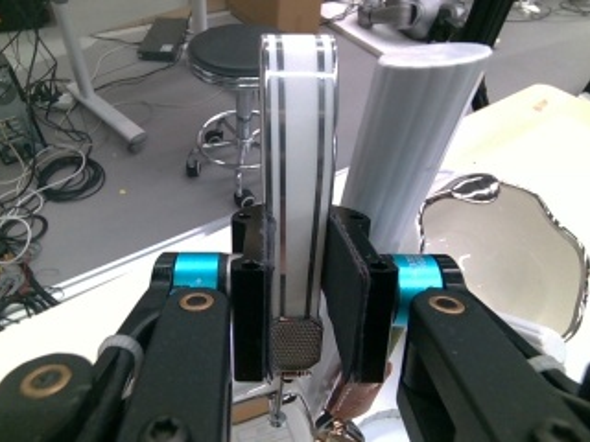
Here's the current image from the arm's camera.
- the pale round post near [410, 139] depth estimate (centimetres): 8.4
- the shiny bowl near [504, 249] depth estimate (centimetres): 32.0
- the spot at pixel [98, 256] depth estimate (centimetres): 111.1
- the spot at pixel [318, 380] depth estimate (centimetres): 16.6
